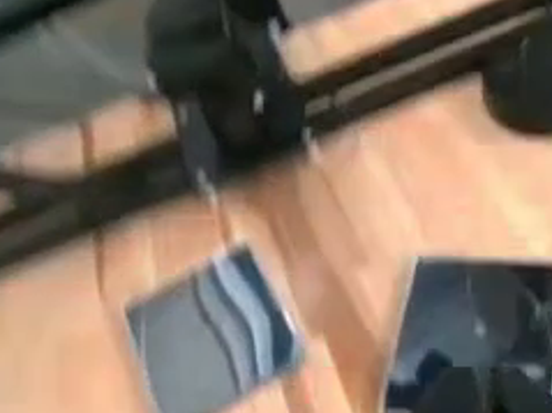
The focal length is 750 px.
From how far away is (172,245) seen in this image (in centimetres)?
71.3

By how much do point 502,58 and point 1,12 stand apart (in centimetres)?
63.3

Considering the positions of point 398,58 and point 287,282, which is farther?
point 398,58

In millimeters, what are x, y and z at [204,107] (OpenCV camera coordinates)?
(-62, -90, 719)

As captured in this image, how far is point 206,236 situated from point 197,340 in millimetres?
115

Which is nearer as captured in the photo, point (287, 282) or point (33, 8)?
point (287, 282)

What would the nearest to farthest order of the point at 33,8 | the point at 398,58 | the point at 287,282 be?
1. the point at 287,282
2. the point at 398,58
3. the point at 33,8

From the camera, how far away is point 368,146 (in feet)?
2.35

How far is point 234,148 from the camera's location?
2.433 ft

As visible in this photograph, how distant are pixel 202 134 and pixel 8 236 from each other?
215 mm

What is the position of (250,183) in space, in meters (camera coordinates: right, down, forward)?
(-0.021, -0.021, 0.736)

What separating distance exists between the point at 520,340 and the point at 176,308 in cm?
29.6

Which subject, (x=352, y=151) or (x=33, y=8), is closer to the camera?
(x=352, y=151)

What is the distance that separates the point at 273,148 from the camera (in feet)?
2.43

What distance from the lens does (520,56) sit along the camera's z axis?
2.271 feet

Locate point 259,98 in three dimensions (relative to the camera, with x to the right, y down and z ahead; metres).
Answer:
(-0.011, -0.099, 0.715)

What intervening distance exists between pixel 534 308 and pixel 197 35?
350mm

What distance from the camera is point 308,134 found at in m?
0.74

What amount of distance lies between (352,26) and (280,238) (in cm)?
29.0

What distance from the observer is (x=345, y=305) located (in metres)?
0.60

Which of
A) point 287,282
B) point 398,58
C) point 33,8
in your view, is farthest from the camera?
point 33,8

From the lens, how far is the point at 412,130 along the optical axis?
0.71 meters

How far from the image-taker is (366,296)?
600 mm
